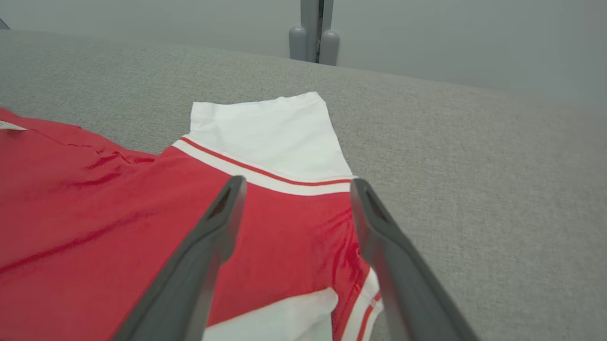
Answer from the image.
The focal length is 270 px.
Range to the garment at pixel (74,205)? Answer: Approximately 8.1 inches.
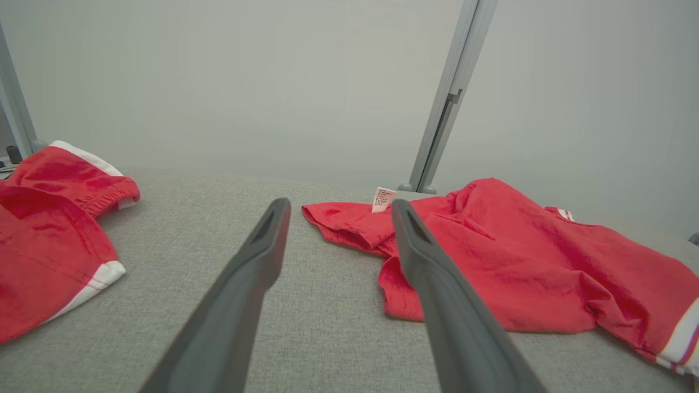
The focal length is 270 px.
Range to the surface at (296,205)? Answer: Approximately 13.4 inches.
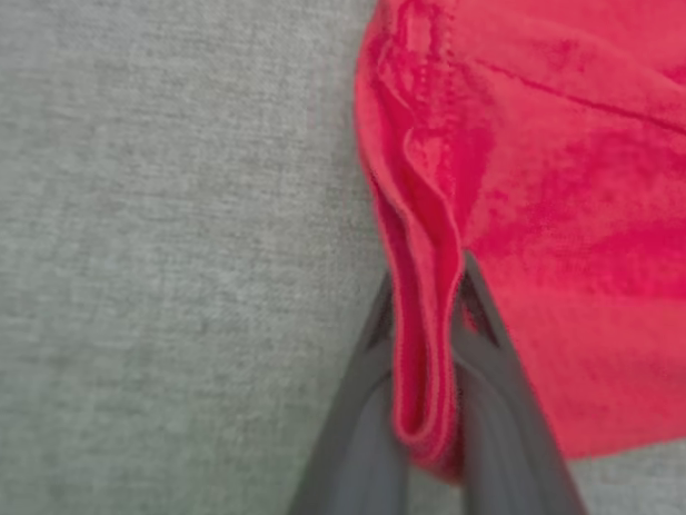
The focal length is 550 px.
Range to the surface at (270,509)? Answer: Approximately 3.9 inches.
